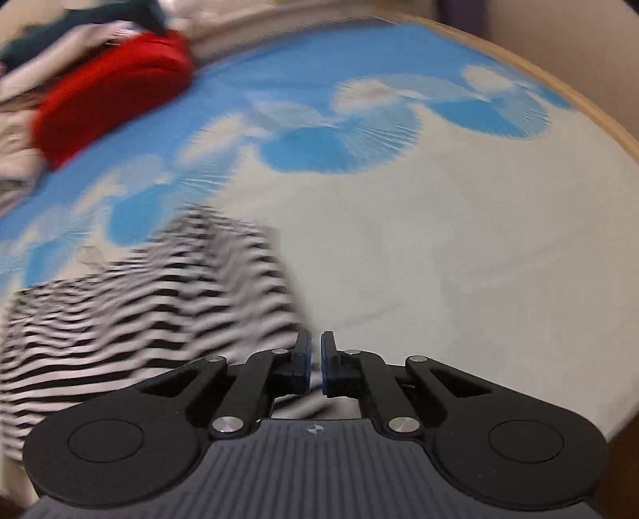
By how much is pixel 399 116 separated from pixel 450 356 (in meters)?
0.365

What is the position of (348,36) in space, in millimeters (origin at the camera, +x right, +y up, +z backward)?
(109, 743, -738)

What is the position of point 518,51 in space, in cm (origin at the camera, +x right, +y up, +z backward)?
(68.8, 73.5, -62.0)

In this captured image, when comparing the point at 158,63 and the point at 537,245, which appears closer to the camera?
the point at 537,245

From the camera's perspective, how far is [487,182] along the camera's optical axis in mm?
305

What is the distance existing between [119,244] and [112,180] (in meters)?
0.240

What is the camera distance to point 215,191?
387mm

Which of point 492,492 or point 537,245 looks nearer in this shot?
point 492,492

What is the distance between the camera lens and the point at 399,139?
0.376 m

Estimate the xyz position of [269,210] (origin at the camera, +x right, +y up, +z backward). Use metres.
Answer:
(-0.052, 0.069, -0.342)

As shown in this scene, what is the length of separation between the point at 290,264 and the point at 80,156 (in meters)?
0.896

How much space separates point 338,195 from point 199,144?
0.313 metres

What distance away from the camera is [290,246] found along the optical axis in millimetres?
305

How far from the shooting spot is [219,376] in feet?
0.266

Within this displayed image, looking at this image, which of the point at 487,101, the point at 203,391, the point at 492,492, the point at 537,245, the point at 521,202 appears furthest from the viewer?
the point at 487,101

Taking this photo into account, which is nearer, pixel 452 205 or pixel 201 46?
pixel 452 205

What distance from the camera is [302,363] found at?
0.098m

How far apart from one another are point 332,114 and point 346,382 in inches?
18.04

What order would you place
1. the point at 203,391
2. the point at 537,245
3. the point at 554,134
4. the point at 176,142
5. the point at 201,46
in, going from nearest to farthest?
the point at 203,391
the point at 537,245
the point at 554,134
the point at 176,142
the point at 201,46

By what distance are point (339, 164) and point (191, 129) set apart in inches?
14.31

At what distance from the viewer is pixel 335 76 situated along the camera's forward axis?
54.2 centimetres

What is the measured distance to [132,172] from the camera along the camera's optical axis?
49.6cm

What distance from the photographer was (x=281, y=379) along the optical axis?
0.091 m
